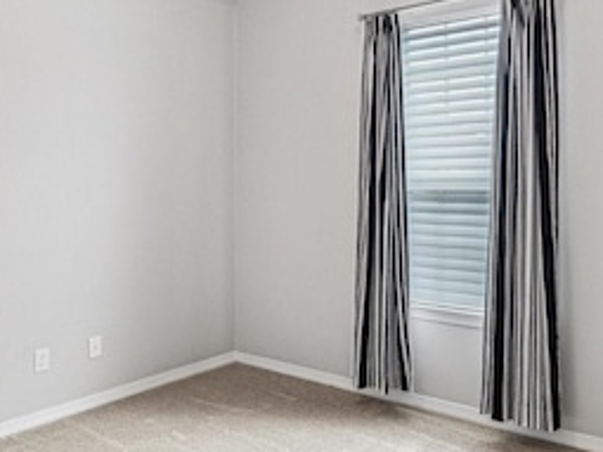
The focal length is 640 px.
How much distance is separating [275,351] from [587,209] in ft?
7.72

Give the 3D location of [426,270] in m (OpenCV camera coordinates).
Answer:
(0.75, 0.25, 3.71)

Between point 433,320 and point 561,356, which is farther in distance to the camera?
point 433,320

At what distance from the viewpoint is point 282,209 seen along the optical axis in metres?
4.36

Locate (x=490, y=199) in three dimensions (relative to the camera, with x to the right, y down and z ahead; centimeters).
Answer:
(100, -14, 326)

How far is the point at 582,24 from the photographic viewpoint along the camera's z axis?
2913 mm

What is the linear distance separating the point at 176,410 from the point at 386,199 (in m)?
1.69

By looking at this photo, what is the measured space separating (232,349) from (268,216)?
3.37ft

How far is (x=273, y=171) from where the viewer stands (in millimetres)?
4397

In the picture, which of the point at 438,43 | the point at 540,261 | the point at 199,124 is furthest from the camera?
the point at 199,124

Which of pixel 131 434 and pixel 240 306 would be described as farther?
pixel 240 306

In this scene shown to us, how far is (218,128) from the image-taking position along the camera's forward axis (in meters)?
4.53

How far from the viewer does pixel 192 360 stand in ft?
14.7

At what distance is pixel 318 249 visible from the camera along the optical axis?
4.18m

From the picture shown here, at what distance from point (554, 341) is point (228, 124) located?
266 cm

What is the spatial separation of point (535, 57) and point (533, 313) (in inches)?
48.8

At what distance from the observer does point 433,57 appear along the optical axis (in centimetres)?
357

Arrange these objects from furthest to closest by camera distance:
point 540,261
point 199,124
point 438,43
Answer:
point 199,124
point 438,43
point 540,261

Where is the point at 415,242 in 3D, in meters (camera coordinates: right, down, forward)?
(0.68, 0.09, 3.75)

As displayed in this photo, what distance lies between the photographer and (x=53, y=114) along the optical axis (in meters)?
3.63

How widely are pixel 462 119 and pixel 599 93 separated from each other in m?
0.78

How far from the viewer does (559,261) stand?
120 inches
